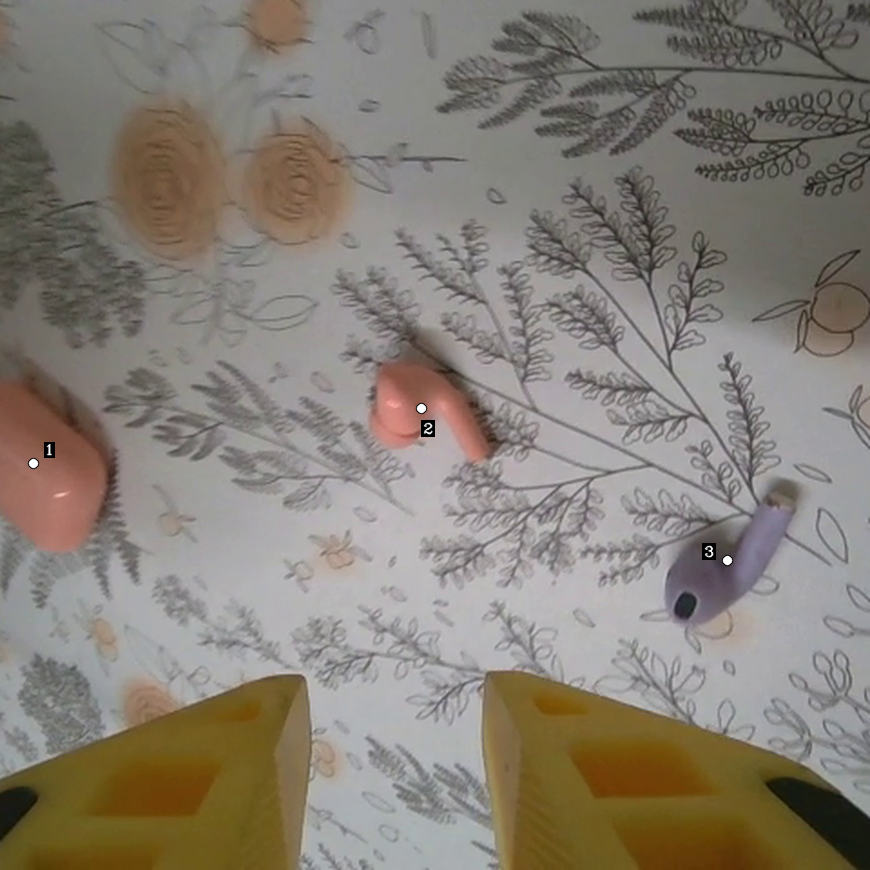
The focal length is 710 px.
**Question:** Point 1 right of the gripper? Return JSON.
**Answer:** {"result": false}

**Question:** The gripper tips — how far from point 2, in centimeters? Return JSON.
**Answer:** {"result_cm": 8.0}

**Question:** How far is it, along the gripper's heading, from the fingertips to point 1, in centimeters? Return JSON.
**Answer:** {"result_cm": 12.8}

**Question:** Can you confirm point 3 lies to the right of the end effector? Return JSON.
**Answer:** {"result": true}

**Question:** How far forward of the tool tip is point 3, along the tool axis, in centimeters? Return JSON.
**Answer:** {"result_cm": 5.1}

